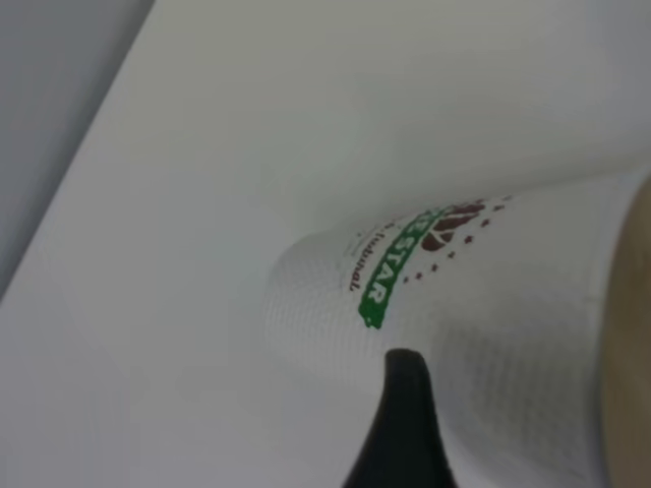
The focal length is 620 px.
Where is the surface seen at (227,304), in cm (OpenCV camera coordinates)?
(-5.2, 2.7, 31.1)

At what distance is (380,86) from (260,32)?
72mm

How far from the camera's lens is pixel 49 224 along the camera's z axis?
41.8 centimetres

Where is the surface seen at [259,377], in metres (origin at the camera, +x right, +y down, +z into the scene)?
(-0.035, 0.062, 0.303)

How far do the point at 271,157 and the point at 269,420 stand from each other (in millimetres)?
127

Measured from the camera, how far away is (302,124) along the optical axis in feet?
0.905

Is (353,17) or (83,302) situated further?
(83,302)

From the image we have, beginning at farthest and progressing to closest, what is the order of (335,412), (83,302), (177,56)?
(83,302), (177,56), (335,412)

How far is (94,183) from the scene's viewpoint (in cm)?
38.0

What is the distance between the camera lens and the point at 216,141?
0.310 m

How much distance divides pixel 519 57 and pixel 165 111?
192 mm

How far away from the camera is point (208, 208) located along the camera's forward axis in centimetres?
31.8

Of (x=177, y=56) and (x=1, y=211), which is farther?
(x=1, y=211)

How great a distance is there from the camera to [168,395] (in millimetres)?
349

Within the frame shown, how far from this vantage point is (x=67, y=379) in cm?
41.4

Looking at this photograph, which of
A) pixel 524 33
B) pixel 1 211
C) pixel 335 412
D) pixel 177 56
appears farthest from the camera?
pixel 1 211

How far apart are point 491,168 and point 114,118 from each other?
23.3 cm

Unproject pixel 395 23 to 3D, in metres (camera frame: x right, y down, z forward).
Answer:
(0.024, -0.088, 0.243)

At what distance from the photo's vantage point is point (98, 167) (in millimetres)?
376

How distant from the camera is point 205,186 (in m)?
0.318

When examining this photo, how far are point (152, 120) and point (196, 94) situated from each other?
3.9 centimetres

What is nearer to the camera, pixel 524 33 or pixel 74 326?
pixel 524 33

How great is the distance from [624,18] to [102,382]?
1.113 ft
